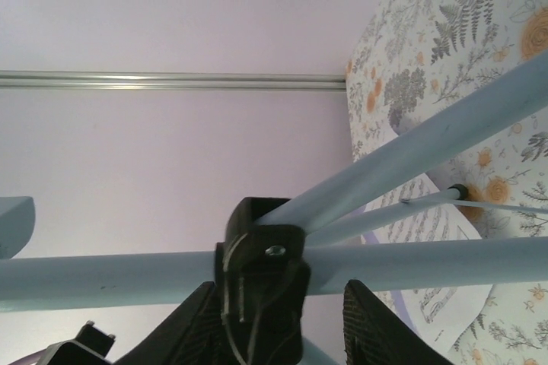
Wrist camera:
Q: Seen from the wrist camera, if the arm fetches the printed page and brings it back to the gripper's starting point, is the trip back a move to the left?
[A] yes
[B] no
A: [A]
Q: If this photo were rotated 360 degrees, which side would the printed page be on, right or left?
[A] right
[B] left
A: [A]
